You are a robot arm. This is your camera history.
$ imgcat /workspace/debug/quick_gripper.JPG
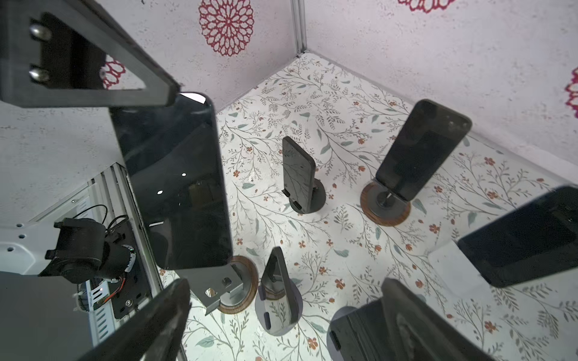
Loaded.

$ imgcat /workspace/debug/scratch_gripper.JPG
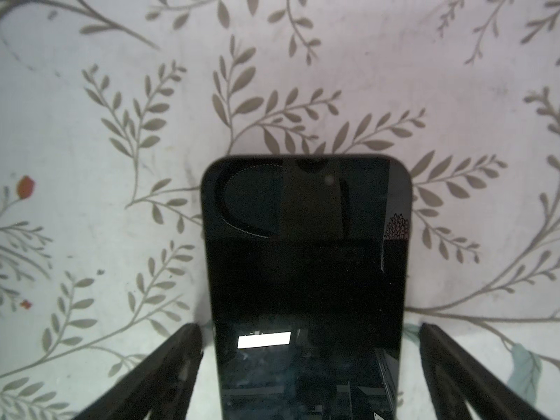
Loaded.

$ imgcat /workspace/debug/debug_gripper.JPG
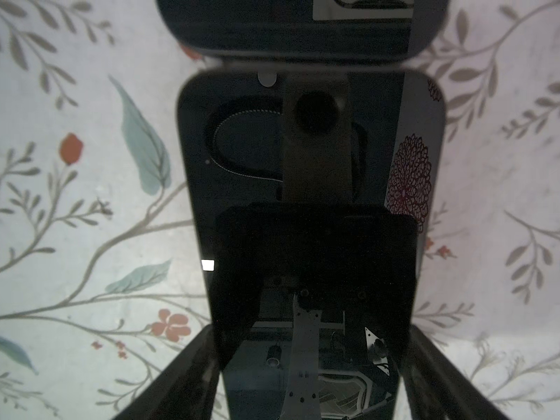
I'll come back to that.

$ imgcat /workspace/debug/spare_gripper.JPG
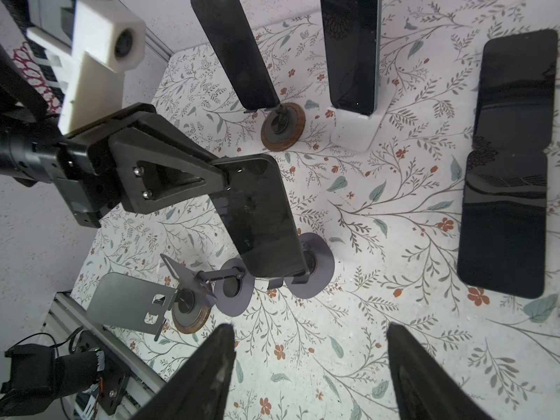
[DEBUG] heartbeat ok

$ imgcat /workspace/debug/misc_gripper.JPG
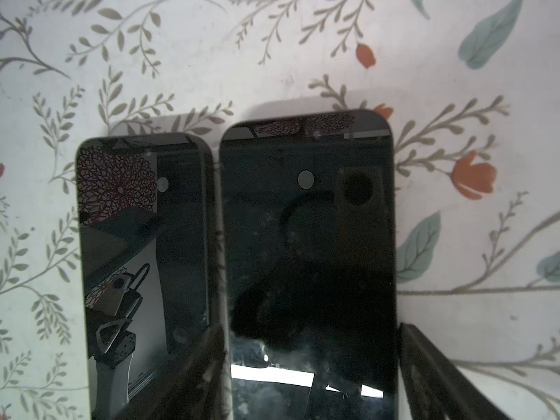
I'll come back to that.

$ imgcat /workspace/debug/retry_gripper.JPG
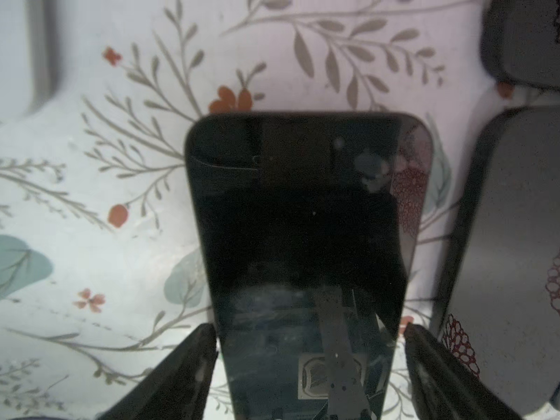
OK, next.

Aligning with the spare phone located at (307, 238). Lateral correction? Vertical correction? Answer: Move the gripper 0.0 cm to the left and 4.4 cm up.
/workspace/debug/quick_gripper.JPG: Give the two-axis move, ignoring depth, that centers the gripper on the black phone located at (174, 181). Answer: 8.9 cm to the left and 1.0 cm up.
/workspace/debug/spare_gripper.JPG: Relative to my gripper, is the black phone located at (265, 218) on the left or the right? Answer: That's left.
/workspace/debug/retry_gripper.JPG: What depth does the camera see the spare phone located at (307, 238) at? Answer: Roughly 7.6 cm from the viewpoint.
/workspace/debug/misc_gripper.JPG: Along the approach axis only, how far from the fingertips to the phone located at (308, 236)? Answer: Roughly 1.5 cm ahead of the tips.
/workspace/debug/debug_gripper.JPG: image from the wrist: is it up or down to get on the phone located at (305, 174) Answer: Up, in the image.
